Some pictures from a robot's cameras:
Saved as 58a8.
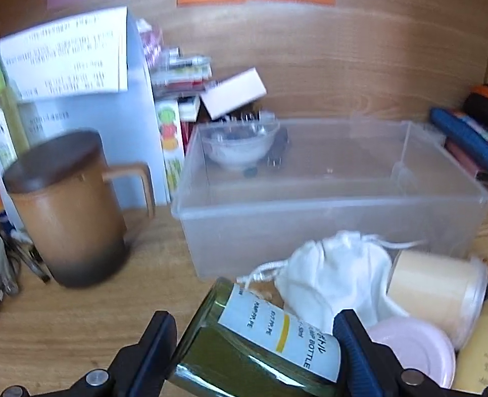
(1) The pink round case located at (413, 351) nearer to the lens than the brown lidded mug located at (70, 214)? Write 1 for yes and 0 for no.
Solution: 1
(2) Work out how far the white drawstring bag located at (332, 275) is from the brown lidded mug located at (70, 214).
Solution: Just about 18.8 centimetres.
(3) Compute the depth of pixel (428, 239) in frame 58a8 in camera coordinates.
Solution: Looks like 23.0 centimetres.
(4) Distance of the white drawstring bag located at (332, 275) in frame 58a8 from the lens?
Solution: Close to 18.0 centimetres.
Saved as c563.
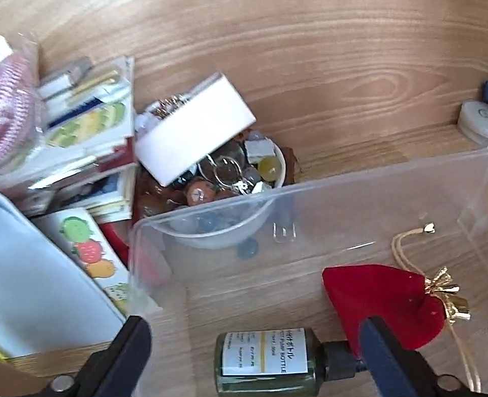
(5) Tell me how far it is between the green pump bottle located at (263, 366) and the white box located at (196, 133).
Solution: Close to 13.3 centimetres.
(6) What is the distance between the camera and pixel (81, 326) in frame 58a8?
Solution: Pixel (81, 326) in frame 58a8 sits about 21.0 centimetres away.
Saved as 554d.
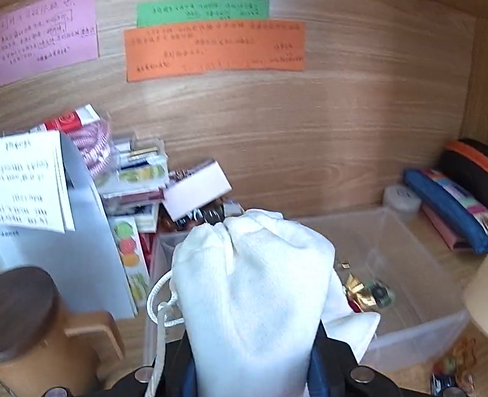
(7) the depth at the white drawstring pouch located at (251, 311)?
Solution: Looks like 9.2 centimetres.
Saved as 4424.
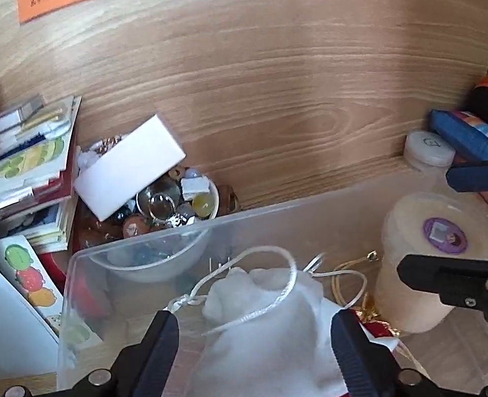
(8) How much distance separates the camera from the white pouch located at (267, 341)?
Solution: The camera is 11.2 centimetres from the white pouch located at (267, 341).
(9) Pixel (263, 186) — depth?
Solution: Pixel (263, 186) sits about 31.6 centimetres away.
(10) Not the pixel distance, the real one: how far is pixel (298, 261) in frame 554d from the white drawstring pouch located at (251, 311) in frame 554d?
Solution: Looks like 2.4 centimetres.
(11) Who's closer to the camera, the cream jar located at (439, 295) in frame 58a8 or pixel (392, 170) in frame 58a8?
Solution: The cream jar located at (439, 295) in frame 58a8.
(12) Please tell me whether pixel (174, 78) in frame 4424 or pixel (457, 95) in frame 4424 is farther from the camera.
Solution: Pixel (457, 95) in frame 4424 is farther.
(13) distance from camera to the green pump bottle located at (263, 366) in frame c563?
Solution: Roughly 13.3 centimetres from the viewpoint.
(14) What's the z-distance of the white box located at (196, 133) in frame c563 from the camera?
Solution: Depth: 18.0 centimetres.
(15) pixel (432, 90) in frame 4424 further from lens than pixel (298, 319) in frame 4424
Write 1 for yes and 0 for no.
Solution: 1
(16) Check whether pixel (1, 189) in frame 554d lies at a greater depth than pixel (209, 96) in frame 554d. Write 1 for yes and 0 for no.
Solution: 0
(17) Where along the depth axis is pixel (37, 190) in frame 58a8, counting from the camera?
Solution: 18.1 centimetres.
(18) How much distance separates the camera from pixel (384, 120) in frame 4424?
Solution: Looks like 32.4 centimetres.
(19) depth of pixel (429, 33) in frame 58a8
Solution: Pixel (429, 33) in frame 58a8 sits about 38.3 centimetres away.
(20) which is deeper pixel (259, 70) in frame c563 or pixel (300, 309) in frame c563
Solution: Pixel (259, 70) in frame c563 is the more distant one.
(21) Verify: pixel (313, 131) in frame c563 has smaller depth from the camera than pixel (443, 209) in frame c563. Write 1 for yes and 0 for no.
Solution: 0
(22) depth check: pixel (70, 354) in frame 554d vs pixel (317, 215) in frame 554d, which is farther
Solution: It's pixel (317, 215) in frame 554d.
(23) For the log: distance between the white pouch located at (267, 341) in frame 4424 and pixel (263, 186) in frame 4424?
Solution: 21.5 centimetres or so.
